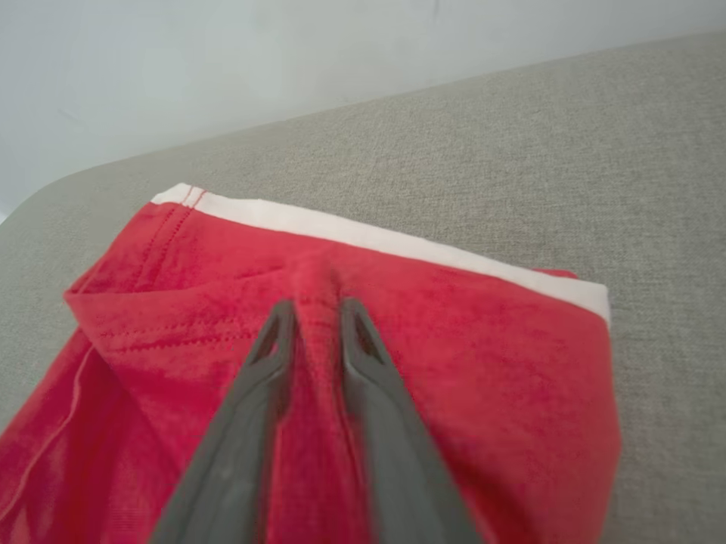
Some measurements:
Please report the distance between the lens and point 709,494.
Its depth is about 9.7 cm.
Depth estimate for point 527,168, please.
The camera is 19.3 cm from point 527,168.
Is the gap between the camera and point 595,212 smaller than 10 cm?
no
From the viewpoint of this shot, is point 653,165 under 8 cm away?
no
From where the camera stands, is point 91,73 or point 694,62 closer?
Pretty sure it's point 694,62.
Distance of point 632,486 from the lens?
About 10.3 cm from the camera.
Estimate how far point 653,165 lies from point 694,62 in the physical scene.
They're about 9.5 cm apart.
